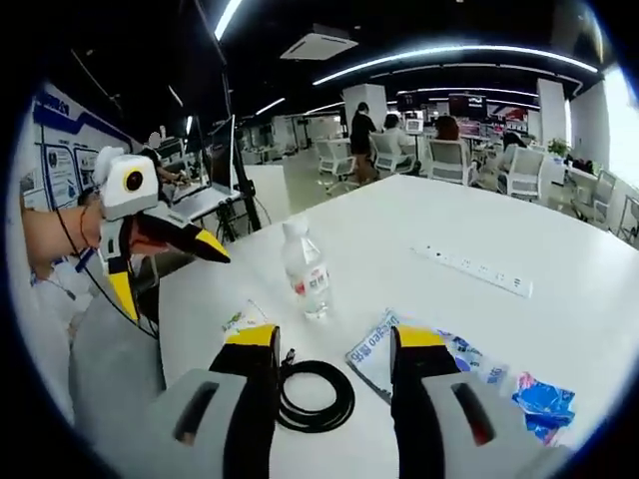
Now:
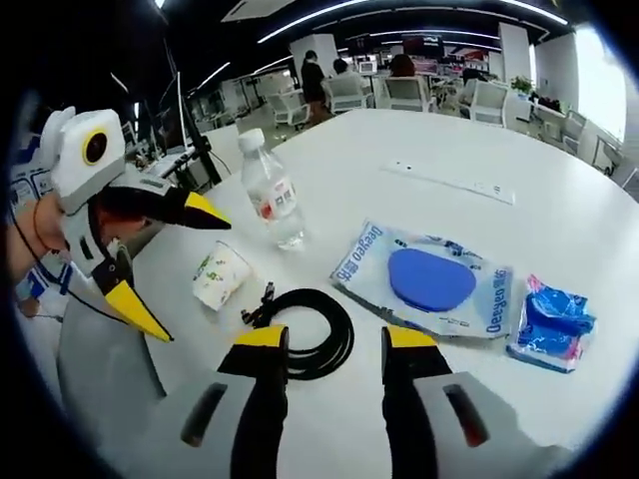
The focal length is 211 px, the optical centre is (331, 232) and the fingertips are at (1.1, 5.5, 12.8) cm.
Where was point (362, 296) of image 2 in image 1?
[369, 378]
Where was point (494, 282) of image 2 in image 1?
[488, 379]
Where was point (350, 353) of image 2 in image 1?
[348, 417]
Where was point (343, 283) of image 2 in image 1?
[355, 364]
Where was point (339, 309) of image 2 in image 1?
[346, 383]
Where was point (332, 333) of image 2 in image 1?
[336, 402]
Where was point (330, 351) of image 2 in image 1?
[332, 415]
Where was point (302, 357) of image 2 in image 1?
[306, 415]
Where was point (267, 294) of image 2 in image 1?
[287, 359]
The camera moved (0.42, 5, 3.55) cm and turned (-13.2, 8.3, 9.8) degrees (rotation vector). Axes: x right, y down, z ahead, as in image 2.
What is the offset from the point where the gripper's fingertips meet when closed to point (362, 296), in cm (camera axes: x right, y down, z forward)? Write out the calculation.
In image 1: (369, 378)
Lens distortion: too large to triangulate
Depth ≈ 22.1 cm
Right of the camera ≈ 3.5 cm
Down from the camera ≈ 7.1 cm
Offset = (right, down, depth) − fingertips = (3.5, 7.1, 22.1) − (1.1, 5.5, 12.8) = (2.4, 1.6, 9.3) cm
Is that point where the fingertips would close? no
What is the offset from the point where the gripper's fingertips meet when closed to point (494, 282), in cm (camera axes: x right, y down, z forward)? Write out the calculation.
In image 1: (488, 379)
Lens distortion: too large to triangulate
Depth ≈ 18.6 cm
Right of the camera ≈ 19.1 cm
Down from the camera ≈ 5.9 cm
Offset = (right, down, depth) − fingertips = (19.1, 5.9, 18.6) − (1.1, 5.5, 12.8) = (18.0, 0.4, 5.8) cm
Is that point where the fingertips would close? no
